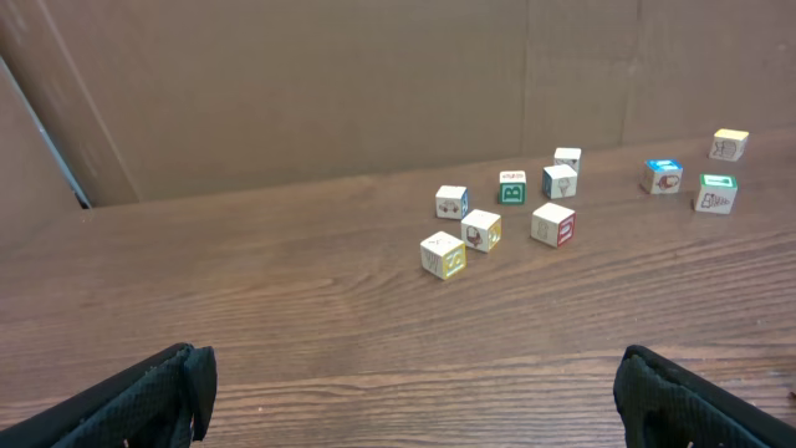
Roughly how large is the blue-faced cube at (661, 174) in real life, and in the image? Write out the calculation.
True span ~ 3.8 cm
Endpoints: (661, 159), (661, 193)
Span in pixels = 193 - 159 = 34 px
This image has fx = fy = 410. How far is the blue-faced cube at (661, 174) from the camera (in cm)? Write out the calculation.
Distance = focal length * true span / span in pixels = 410 * 3.8 / 34 = 45.8 cm
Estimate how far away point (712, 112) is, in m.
0.573
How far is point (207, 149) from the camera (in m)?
0.637
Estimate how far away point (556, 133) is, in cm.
59.3
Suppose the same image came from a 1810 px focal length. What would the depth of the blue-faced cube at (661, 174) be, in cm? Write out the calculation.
Distance = focal length * true span / span in pixels = 1810 * 3.8 / 34 = 202.3 cm
